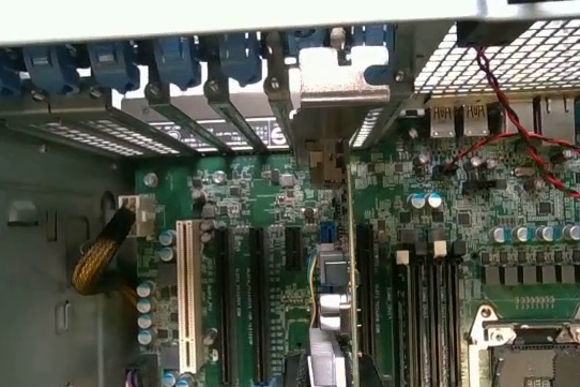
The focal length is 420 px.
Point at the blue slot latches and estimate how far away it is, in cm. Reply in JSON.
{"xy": [116, 67], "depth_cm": 12.9}
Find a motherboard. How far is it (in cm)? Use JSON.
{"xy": [510, 214], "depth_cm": 24.1}
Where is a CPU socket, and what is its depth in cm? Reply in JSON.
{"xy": [536, 376], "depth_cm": 23.6}
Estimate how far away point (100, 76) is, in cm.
13.1
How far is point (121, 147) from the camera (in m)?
0.214
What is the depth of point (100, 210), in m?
0.230
